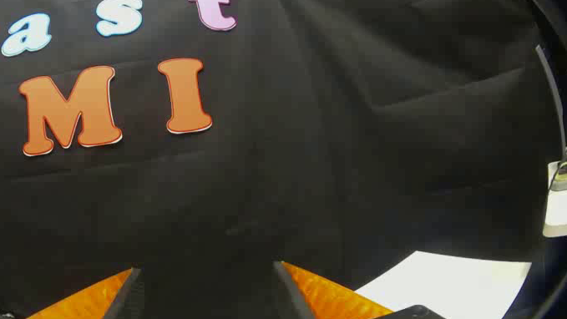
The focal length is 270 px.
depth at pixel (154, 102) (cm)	92.2
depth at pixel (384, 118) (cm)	101.2
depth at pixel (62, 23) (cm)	73.8
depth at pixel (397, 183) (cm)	98.6
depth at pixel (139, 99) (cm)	89.2
